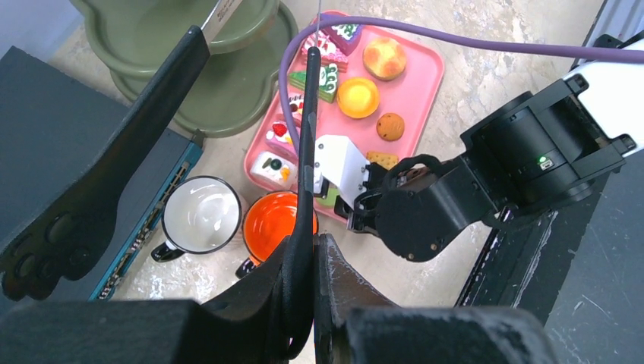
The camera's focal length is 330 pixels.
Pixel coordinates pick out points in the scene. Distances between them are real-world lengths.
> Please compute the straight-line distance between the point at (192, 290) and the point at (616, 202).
About 627 mm apart.
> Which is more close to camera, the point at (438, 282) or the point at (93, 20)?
Pretty sure it's the point at (93, 20).
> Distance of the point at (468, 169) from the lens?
Roughly 228 mm from the viewpoint.
